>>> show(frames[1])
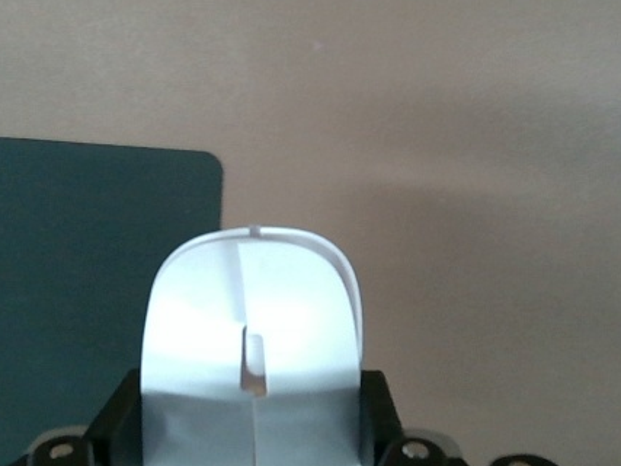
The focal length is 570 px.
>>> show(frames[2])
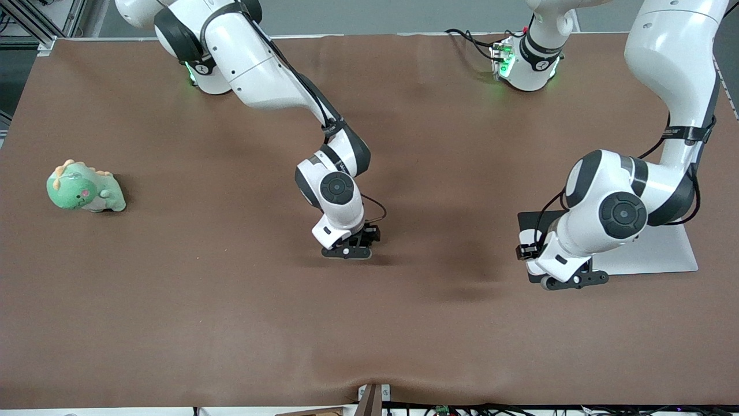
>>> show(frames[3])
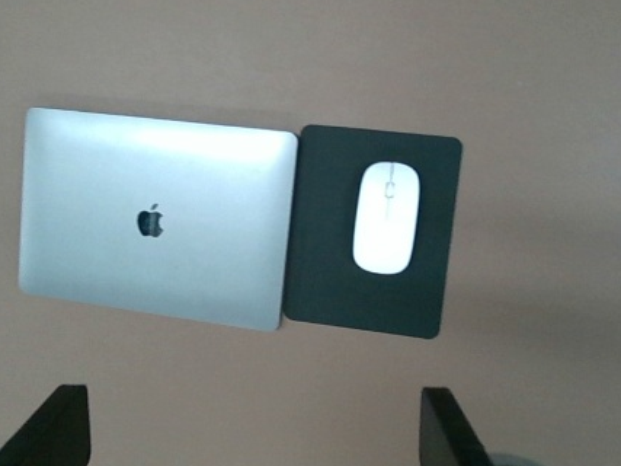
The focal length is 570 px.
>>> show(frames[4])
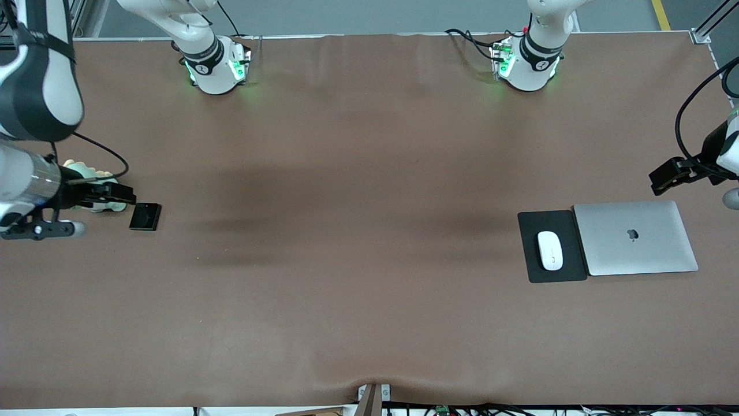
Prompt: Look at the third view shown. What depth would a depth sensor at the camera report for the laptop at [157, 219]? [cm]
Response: 60.2 cm

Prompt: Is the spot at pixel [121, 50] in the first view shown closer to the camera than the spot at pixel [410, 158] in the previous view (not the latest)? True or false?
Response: True

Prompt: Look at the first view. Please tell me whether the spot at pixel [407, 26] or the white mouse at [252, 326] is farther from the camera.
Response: The spot at pixel [407, 26]

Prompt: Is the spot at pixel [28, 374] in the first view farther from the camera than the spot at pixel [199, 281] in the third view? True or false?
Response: False

